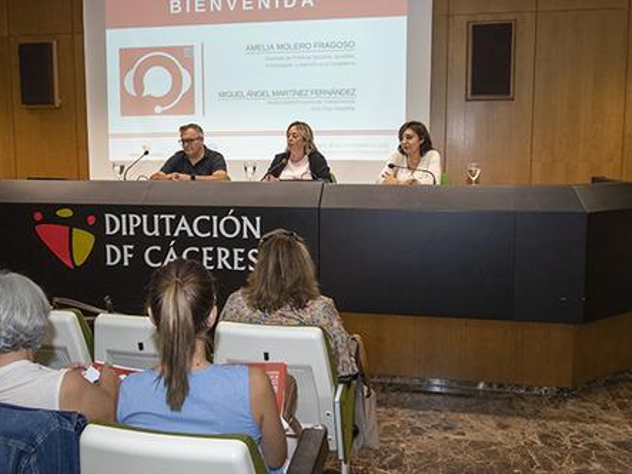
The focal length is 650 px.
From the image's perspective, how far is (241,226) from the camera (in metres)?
3.92

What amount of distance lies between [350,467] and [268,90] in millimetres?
4282

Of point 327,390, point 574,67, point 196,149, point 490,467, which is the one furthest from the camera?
point 574,67

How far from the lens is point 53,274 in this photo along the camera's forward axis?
426 centimetres

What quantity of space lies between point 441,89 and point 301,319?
4.25 meters

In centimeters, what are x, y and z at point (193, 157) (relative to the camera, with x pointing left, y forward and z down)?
(94, 491, -61)

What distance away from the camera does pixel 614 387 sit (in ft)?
12.8

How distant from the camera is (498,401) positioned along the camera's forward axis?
12.1 ft

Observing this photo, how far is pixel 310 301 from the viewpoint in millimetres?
2509

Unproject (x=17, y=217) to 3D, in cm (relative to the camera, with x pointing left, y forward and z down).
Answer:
(199, 426, -13)

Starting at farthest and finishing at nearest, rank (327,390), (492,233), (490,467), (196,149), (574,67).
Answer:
(574,67) > (196,149) > (492,233) > (490,467) > (327,390)

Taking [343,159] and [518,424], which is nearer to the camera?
[518,424]

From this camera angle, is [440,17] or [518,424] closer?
[518,424]

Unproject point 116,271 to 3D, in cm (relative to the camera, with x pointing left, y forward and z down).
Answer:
(130, 416, 22)

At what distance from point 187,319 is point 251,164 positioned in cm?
361

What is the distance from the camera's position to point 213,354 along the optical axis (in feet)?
7.09

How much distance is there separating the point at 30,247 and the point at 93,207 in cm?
55

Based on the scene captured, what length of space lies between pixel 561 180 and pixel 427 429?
3.57m

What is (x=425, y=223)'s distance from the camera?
366 cm

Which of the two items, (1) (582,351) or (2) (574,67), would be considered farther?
(2) (574,67)

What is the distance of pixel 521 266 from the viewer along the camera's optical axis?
11.8 feet

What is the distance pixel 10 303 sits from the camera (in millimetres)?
1663

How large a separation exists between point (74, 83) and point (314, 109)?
8.99 feet
